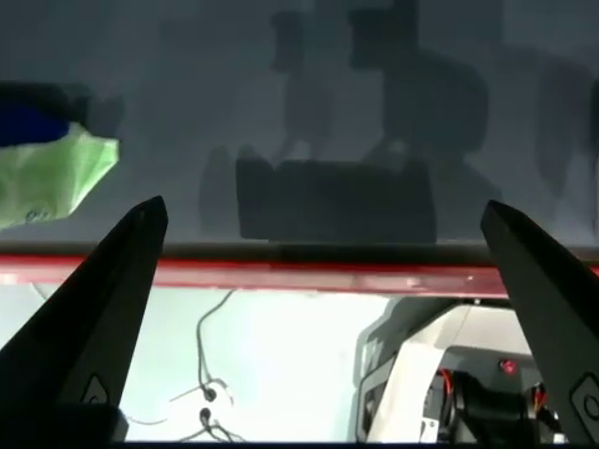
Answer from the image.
Can you tell how far the red shelf lip at pixel (297,271) is from the camera? Roughly is fine. around 8 inches
Which sits closer to the camera, the surface at (199,318) or the surface at (434,29), in this frame? the surface at (434,29)
From the viewpoint of this shot, is the surface at (261,154) under 4 inches away? Yes or no? no
The red shelf lip at pixel (297,271) is how far from the surface at (215,381)? Roughly is fine. around 41 inches
what is distance of the surface at (111,198) to the camera
Roughly is fine. around 8 inches
In three-dimensional space, how far apart are the surface at (563,191) and the surface at (434,29)? Roughly is fine. around 4 inches
What is the depth value of the surface at (439,364)? Roughly is fine. around 33 inches
